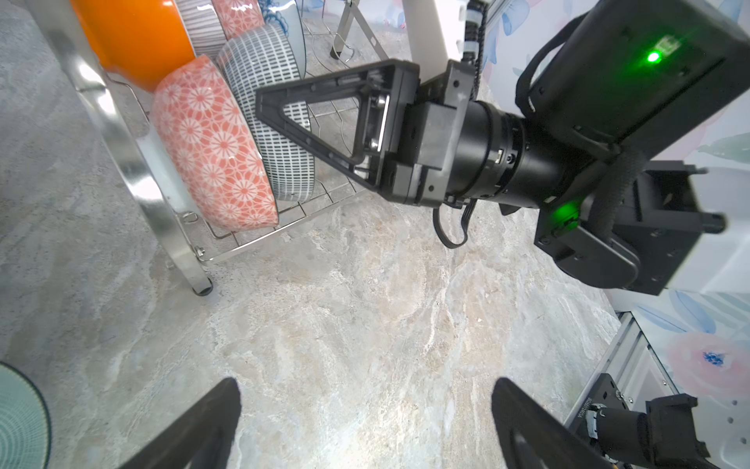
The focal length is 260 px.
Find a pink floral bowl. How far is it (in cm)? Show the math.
Position in the image: (196, 114)
Opposite edges: (178, 171), (251, 133)
Span in pixels = √((251 - 178)² + (171 - 133)²) = 82 px
True span ≈ 4.7 cm
Distance from the camera = focal length × true span / span in pixels = 260 × 4.7 / 82 = 14.9 cm
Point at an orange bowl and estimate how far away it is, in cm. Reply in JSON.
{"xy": [136, 34], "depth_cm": 17.5}
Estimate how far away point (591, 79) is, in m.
0.127
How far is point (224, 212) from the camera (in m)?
0.170
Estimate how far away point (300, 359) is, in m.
0.263
